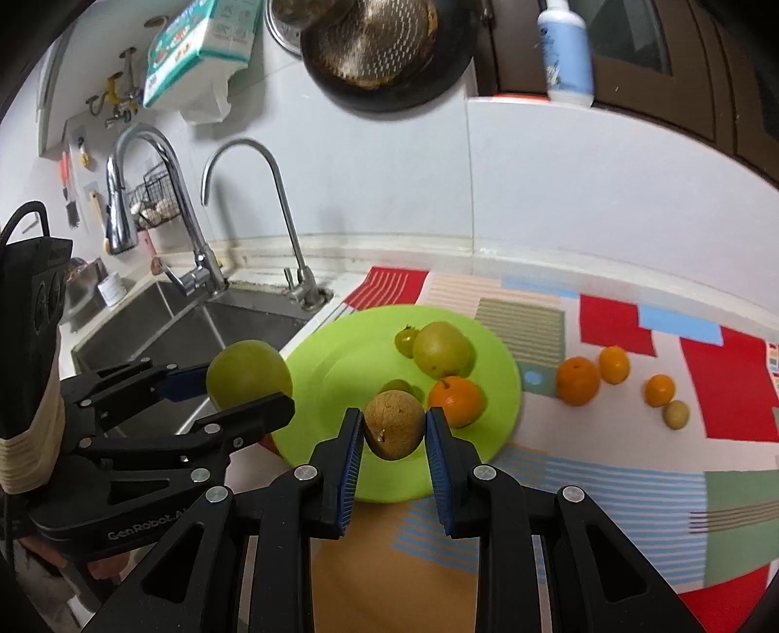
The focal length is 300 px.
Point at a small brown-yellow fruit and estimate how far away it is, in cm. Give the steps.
Location: (393, 414)
Endpoints: (392, 390), (397, 459)
Apparent size = √((397 − 392)² + (459 − 390)²) = 69 px
True size ≈ 2.7 cm
Depth = focal length × true size ÷ apparent size = 300 × 2.7 ÷ 69 = 11.7 cm
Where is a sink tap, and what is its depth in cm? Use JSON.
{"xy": [204, 273], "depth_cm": 50.1}
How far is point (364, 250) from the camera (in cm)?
44.4
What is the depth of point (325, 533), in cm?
6.5
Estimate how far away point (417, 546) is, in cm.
15.9
